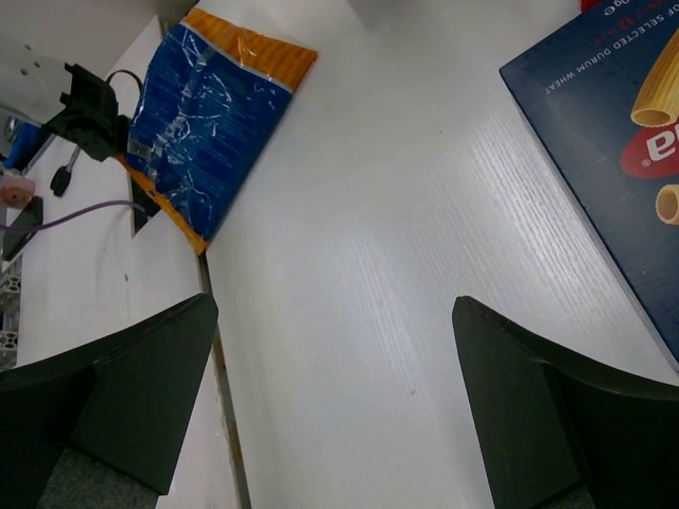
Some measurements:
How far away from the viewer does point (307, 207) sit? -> I'd estimate 42.7 cm.
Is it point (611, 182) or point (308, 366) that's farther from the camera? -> Point (308, 366) is farther.
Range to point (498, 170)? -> Approximately 32.3 cm.
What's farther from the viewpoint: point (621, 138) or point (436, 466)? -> Point (436, 466) is deeper.
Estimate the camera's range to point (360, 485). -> 32.6 cm from the camera.
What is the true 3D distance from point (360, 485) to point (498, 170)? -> Looks like 27.0 cm.
